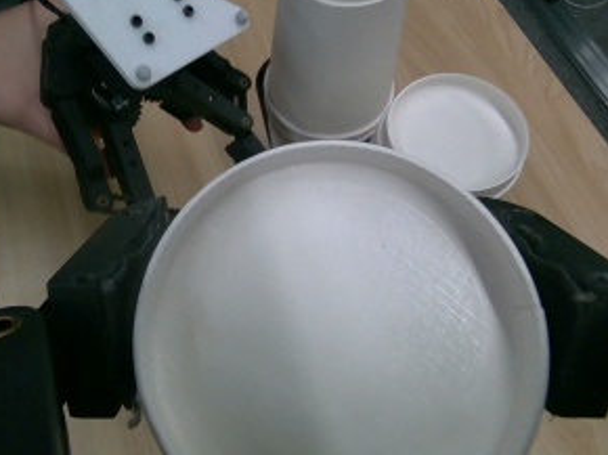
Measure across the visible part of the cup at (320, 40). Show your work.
Physical size ≈ 6.9 cm
Endpoints: (274, 34), (397, 51)
Size in pixels = sqrt((397 - 274)^2 + (51 - 34)^2) = 124 px
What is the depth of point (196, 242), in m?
0.080
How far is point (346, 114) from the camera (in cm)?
27.9
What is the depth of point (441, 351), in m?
0.075
